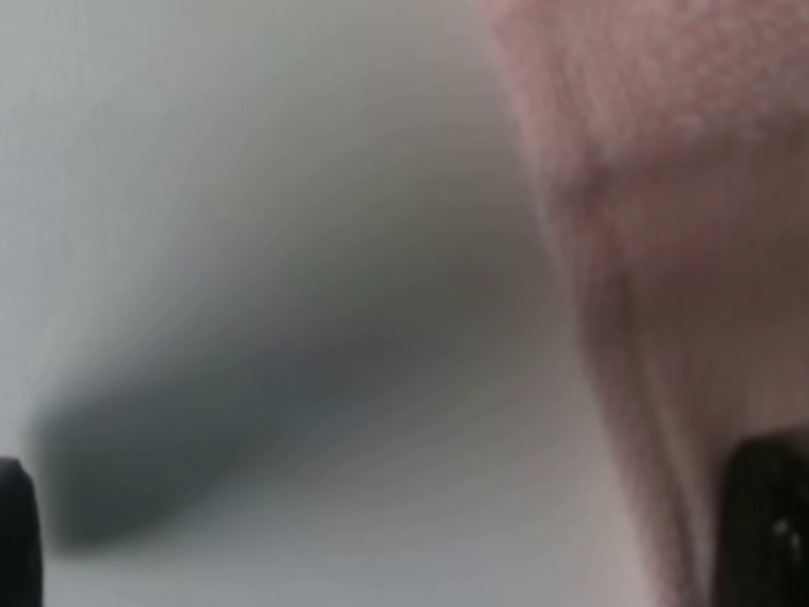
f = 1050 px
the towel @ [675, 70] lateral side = right
